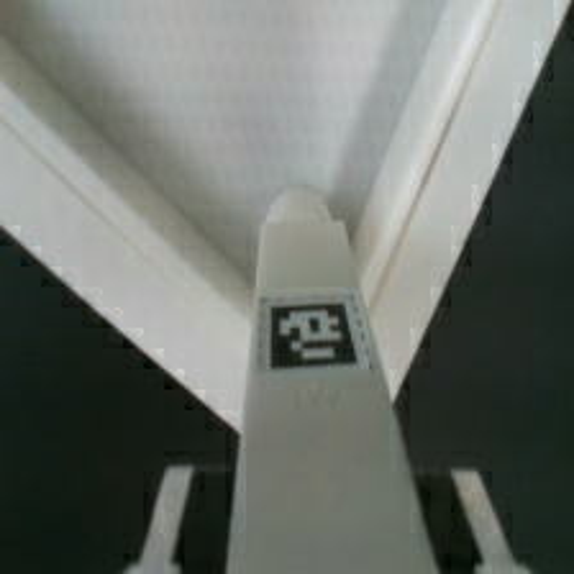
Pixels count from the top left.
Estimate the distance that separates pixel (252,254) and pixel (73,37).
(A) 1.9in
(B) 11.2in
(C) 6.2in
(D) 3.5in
(D) 3.5in
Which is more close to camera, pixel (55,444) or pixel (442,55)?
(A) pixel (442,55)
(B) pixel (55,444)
(A) pixel (442,55)
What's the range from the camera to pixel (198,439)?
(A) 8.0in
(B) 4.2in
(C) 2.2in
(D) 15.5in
(A) 8.0in
